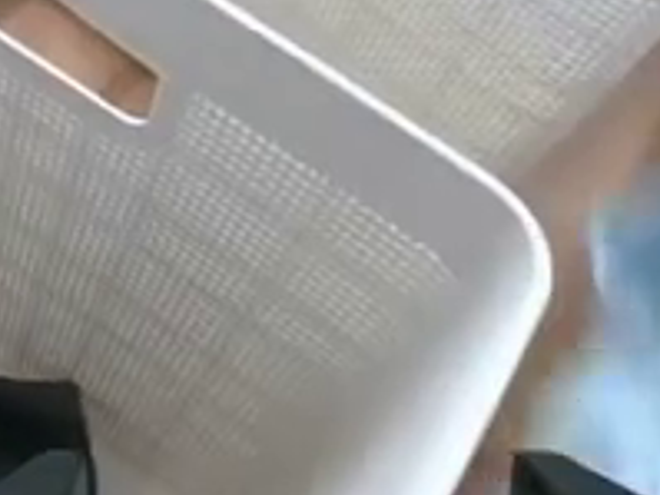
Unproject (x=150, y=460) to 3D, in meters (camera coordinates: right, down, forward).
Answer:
(-0.070, 0.082, 0.408)

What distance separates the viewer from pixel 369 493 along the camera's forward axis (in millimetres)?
237

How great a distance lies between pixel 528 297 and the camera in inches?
9.60

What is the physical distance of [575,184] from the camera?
0.59 m

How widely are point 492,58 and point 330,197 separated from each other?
0.477 ft

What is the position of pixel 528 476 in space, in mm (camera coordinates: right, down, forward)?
(18, 21, 101)

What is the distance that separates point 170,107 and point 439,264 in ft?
0.27

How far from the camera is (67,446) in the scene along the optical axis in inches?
14.87

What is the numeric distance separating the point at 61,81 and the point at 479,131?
18.5 centimetres

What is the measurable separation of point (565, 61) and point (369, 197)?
14.3 centimetres

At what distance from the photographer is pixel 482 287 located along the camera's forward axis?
0.872 feet

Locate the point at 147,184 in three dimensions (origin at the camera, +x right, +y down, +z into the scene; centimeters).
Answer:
(-5.4, -1.8, 31.3)

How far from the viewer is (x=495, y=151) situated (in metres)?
0.43

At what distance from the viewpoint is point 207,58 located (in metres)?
0.27

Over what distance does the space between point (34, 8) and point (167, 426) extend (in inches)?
9.97

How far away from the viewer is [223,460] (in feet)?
1.25

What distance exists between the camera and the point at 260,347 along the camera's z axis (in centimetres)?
33.4

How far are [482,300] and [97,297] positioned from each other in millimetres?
149
